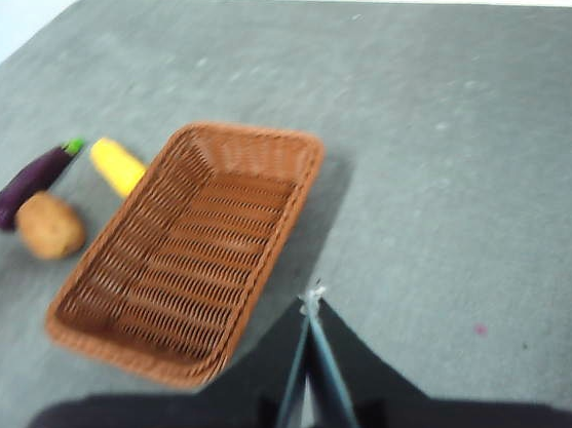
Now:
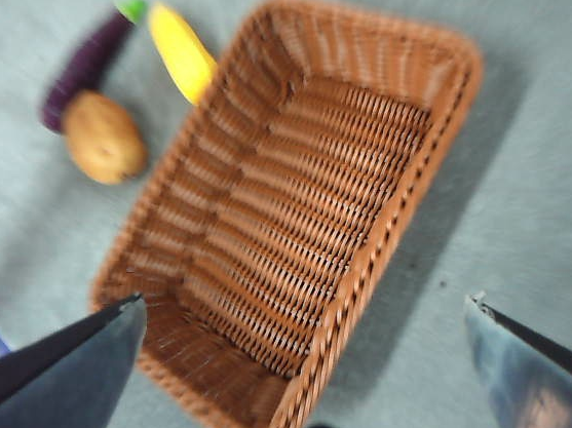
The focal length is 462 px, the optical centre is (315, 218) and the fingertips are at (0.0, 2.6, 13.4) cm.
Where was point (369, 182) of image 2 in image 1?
[259, 227]
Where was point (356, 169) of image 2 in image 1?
[250, 221]
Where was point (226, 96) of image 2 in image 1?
[157, 182]
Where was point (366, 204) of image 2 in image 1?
[257, 239]
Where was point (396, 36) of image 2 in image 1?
[274, 136]
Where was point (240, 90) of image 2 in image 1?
[168, 178]
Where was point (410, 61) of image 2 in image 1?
[283, 151]
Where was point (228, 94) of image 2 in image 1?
[159, 181]
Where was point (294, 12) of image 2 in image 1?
[206, 130]
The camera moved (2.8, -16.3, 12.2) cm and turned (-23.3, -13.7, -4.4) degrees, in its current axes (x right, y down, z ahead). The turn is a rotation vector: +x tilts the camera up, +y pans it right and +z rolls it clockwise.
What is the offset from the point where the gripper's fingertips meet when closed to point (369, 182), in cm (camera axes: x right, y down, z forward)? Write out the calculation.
Same point in image 1: (259, 227)
Lens distortion: small
Corrected for the turn = (259, 227) rotated by (23.3, 13.7, 4.4) degrees = (379, 29)
Parallax in y = 29 - 182 = -153 px
Pixels from centre = 29 - 218 = -189 px
Depth = (focal length × move down - pixels from centre × move ahead) / parallax = (462 × (-16.3) - (-189) × 12.2) / (-153) = (-7530.6 - (-2305.8)) / (-153) = -5224.8 / (-153) = 34.1 cm
Right of the camera = (x - centre x) × depth / focal length = (369 - 315) × 34.1 / 462 = 4.0 cm
Down from the camera = (y - centre y) × depth / focal length = (182 - 218) × 34.1 / 462 = -2.7 cm
From the fingertips = (right, down, depth) - fingertips = (4.0, -2.7, 34.1) - (0.0, 2.6, 13.4) = (4.0, -5.3, 20.7) cm
Would the fingertips close on that exact spot? no
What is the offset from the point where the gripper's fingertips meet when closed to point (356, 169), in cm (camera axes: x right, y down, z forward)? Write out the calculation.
Same point in image 1: (250, 221)
Lens distortion: small
Corrected for the turn = (250, 221) rotated by (23.3, 13.7, 4.4) degrees = (369, 21)
Parallax in y = 21 - 169 = -148 px
Pixels from centre = 21 - 218 = -197 px
Depth = (focal length × move down - pixels from centre × move ahead) / parallax = (462 × (-16.3) - (-197) × 12.2) / (-148) = (-7530.6 - (-2403.4)) / (-148) = -5127.2 / (-148) = 34.6 cm
Right of the camera = (x - centre x) × depth / focal length = (356 - 315) × 34.6 / 462 = 3.1 cm
Down from the camera = (y - centre y) × depth / focal length = (169 - 218) × 34.6 / 462 = -3.7 cm
From the fingertips = (right, down, depth) - fingertips = (3.1, -3.7, 34.6) - (0.0, 2.6, 13.4) = (3.1, -6.3, 21.2) cm
Would the fingertips close on that exact spot? no
